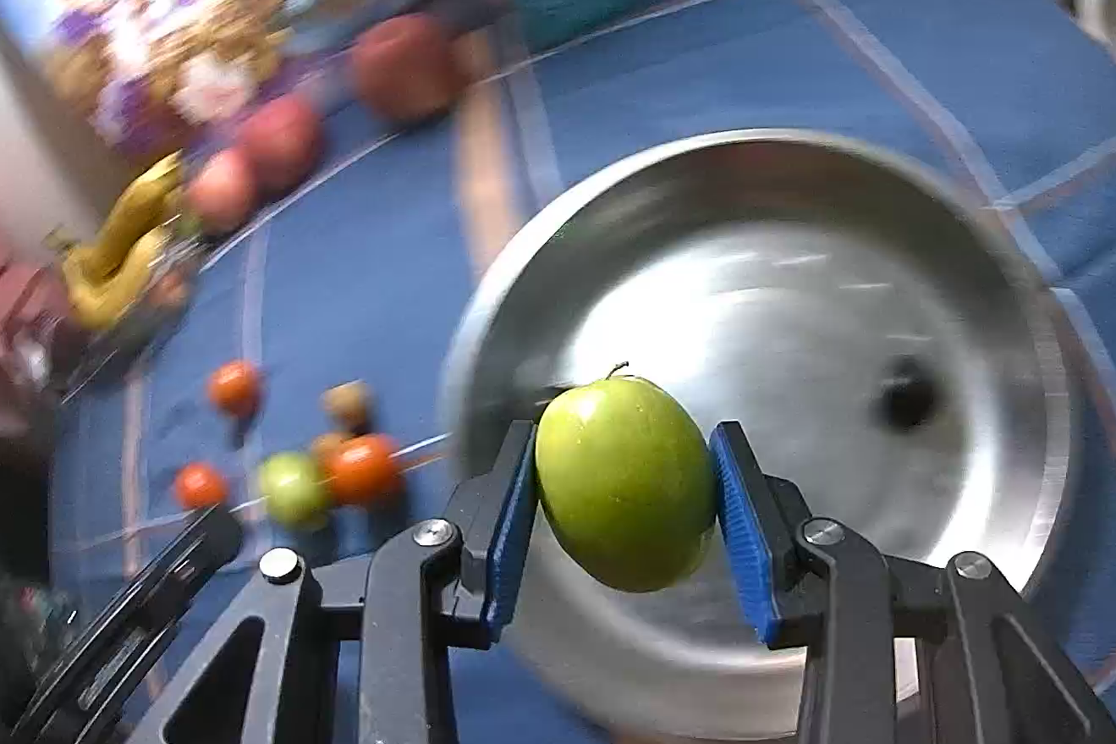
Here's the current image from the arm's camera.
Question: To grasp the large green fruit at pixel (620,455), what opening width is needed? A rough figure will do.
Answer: 4 centimetres

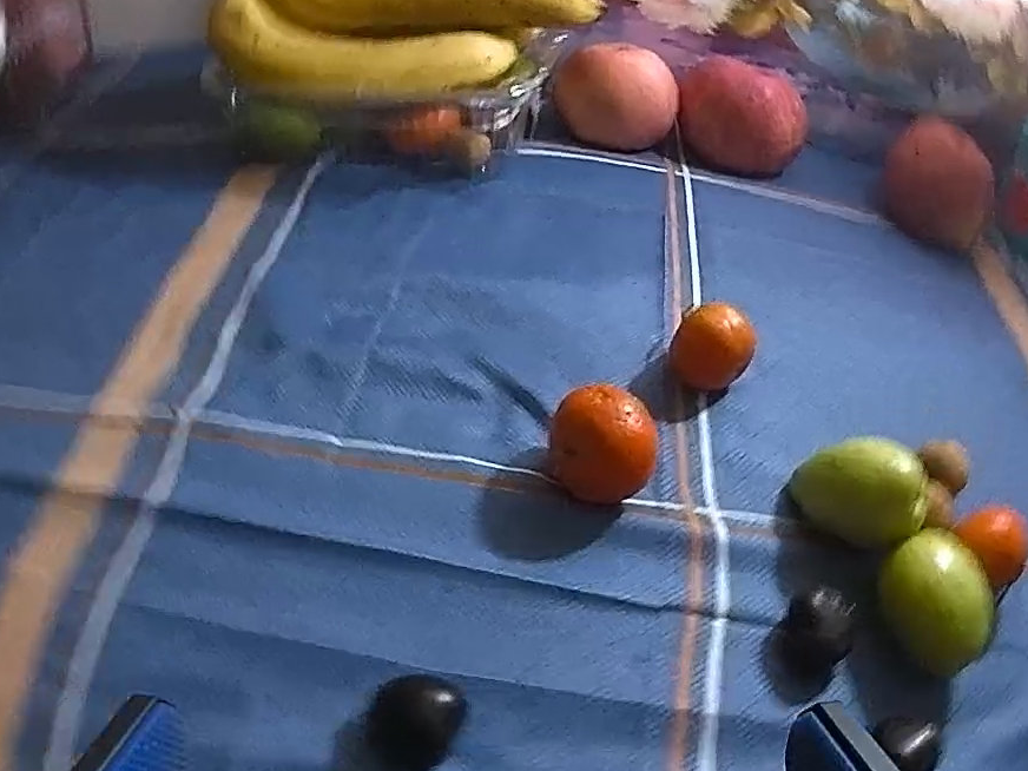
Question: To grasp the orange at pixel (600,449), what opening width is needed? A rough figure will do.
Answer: 4 centimetres

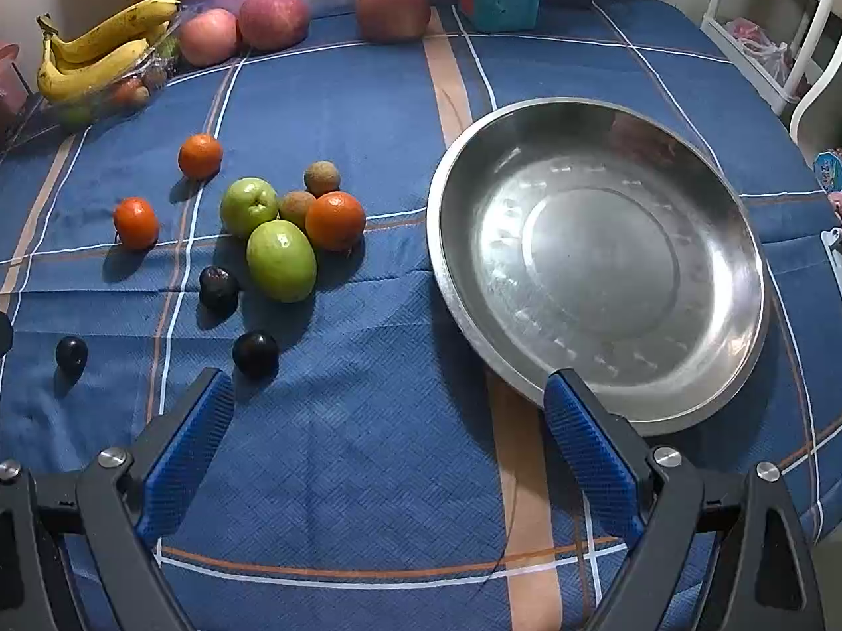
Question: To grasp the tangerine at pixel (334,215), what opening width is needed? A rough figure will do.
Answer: 4 centimetres

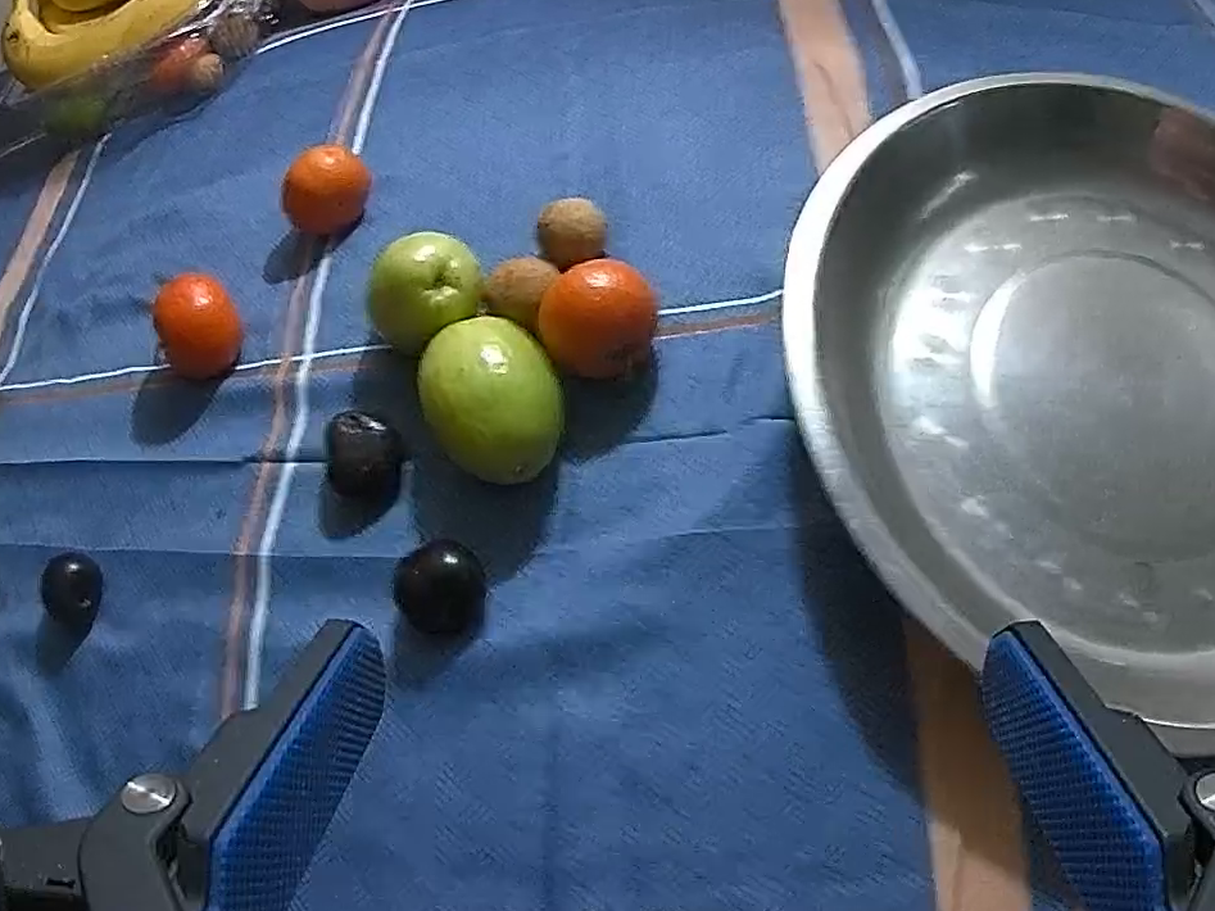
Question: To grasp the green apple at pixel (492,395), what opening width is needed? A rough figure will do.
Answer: 4 centimetres

